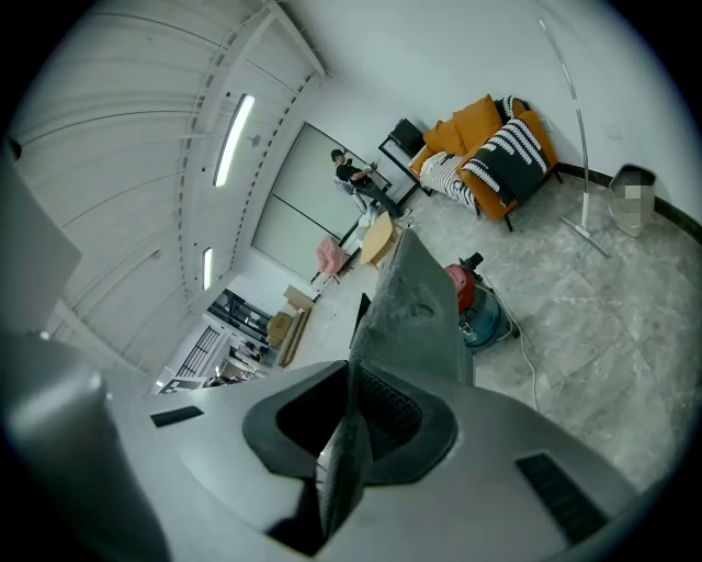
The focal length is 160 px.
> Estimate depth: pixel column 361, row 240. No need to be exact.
~325 cm
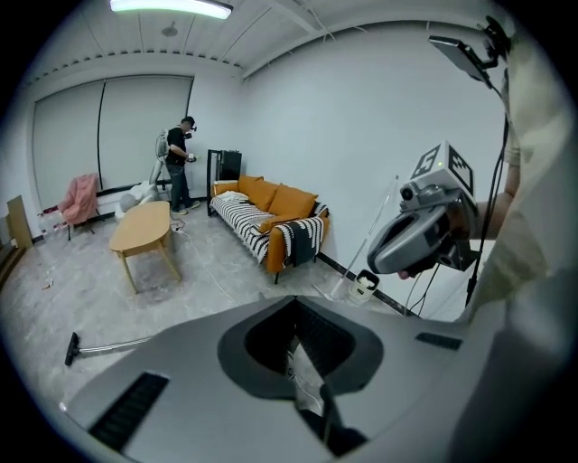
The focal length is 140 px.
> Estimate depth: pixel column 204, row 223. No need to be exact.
~184 cm
